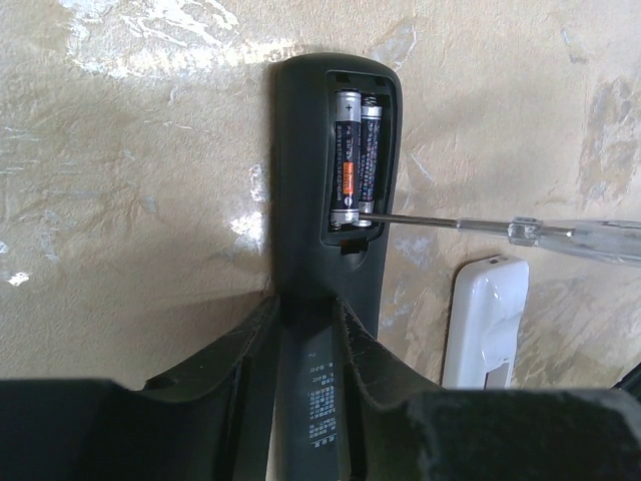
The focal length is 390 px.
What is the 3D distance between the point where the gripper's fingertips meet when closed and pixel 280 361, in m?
0.024

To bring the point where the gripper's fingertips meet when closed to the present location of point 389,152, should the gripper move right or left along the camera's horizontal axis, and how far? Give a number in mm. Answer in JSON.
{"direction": "right", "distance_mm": 30}

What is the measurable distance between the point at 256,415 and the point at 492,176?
16.7 centimetres

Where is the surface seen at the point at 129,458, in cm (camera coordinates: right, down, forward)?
(-2.1, 2.3, 4.1)

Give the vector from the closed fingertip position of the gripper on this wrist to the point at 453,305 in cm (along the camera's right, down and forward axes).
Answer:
(7.6, 0.8, 6.1)

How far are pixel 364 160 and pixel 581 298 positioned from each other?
0.252 metres

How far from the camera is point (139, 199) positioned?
120mm

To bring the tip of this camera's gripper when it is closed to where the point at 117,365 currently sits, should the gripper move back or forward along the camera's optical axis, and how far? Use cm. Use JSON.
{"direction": "back", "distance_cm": 1.8}

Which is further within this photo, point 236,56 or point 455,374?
point 455,374

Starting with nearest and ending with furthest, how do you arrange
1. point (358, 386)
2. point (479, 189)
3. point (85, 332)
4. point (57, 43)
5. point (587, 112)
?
point (358, 386) → point (57, 43) → point (85, 332) → point (479, 189) → point (587, 112)

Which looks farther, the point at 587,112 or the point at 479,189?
the point at 587,112

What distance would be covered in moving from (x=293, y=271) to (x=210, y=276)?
0.029 meters

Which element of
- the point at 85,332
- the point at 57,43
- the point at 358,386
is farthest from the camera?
the point at 85,332

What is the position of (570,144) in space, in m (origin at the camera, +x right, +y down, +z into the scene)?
(0.146, -0.059, 0.232)

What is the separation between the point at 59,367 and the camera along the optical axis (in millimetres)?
121

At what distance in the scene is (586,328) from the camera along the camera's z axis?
316 mm

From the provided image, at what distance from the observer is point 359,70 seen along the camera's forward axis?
0.421ft

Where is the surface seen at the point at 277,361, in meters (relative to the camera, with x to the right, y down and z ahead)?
(-0.018, 0.043, 0.142)

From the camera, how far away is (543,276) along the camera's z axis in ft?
0.842

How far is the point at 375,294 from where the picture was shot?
0.520 feet

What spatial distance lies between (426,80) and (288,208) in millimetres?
84

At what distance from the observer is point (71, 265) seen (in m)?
0.115

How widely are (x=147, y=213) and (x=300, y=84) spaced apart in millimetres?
63

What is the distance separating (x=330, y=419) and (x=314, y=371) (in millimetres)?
28

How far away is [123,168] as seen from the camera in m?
0.115

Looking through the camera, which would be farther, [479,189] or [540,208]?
[540,208]

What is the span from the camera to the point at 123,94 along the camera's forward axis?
110mm
